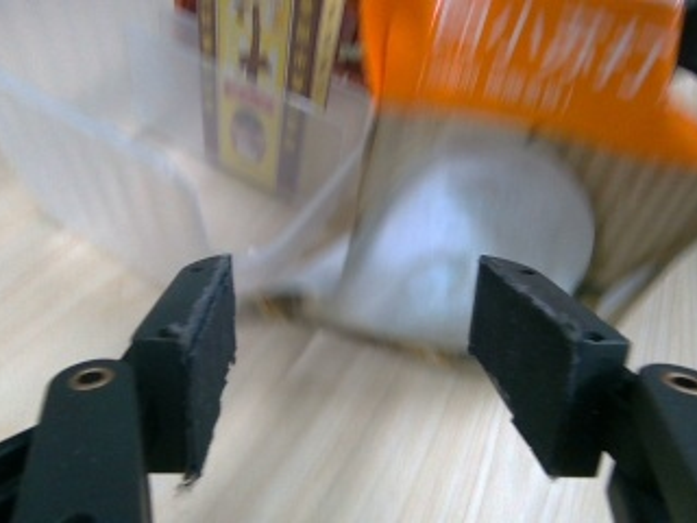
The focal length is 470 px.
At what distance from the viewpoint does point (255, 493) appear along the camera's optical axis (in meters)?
0.167

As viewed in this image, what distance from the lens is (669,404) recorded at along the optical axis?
65 millimetres

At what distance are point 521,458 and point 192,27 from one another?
0.255m

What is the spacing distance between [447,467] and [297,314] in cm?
8.8

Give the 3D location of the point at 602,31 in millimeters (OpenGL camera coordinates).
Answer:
(65, 60, -127)

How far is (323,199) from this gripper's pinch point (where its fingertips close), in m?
0.087

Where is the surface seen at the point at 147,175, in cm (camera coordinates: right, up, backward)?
(-6.2, 2.6, -14.0)

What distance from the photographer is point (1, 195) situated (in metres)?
0.222

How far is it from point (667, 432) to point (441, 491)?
0.138 metres

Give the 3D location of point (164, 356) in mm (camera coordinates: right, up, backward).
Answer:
(-27, -14, -67)

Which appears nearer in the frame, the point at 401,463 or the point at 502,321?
the point at 502,321

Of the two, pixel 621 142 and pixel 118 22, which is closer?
pixel 621 142

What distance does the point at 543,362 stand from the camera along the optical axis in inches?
3.19

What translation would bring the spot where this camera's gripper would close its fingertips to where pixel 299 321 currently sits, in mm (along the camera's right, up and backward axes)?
(-24, -20, -101)

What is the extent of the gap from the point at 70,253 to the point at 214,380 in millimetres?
167

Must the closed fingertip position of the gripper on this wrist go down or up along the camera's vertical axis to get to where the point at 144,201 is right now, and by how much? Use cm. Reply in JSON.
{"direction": "up", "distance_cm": 2.8}

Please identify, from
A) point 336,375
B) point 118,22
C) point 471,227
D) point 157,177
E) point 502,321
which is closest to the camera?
point 502,321

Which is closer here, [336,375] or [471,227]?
[471,227]

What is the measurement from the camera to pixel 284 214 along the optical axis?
251mm

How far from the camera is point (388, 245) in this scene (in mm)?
171

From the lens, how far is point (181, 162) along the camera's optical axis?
0.260 meters

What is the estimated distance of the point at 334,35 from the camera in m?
0.188

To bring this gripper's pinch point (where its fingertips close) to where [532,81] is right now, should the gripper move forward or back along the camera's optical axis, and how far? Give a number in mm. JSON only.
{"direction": "forward", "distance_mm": 21}

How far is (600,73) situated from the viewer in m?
0.131

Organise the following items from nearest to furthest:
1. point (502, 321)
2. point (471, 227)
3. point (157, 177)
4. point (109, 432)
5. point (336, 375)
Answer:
point (109, 432), point (502, 321), point (157, 177), point (471, 227), point (336, 375)

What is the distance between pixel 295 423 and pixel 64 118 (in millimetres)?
135

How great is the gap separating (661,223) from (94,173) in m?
0.188
